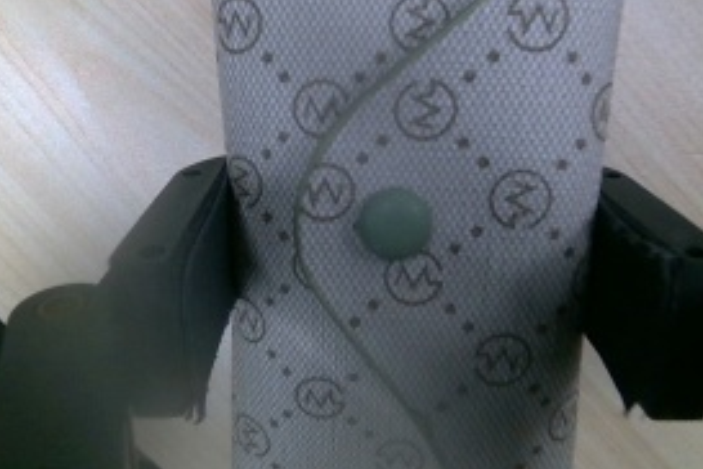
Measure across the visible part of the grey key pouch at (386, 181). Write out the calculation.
Physical size ≈ 5.3 cm
Endpoints: (233, 181), (598, 181)
Size in pixels = 598 - 233 = 365 px
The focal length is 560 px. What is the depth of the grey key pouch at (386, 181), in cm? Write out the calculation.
Depth = focal length * physical size / size in pixels = 560 * 5.3 / 365 = 8.1 cm
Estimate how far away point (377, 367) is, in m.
0.083
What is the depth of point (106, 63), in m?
0.127
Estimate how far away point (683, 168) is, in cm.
11.6
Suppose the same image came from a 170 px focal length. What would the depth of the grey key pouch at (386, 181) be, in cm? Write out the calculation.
Depth = focal length * physical size / size in pixels = 170 * 5.3 / 365 = 2.5 cm
